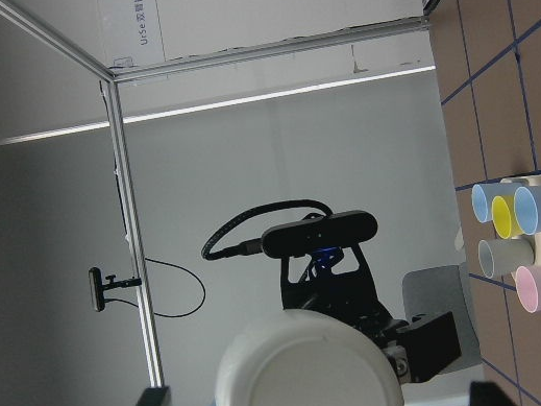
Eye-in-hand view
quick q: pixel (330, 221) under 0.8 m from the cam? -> Yes.
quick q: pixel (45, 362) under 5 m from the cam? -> Yes.
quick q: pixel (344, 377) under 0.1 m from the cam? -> No.
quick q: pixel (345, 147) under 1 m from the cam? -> No.
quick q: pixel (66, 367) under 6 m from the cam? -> Yes.
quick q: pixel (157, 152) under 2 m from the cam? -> No.
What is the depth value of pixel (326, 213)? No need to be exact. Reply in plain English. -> The distance from the camera to pixel (326, 213) is 0.4 m.
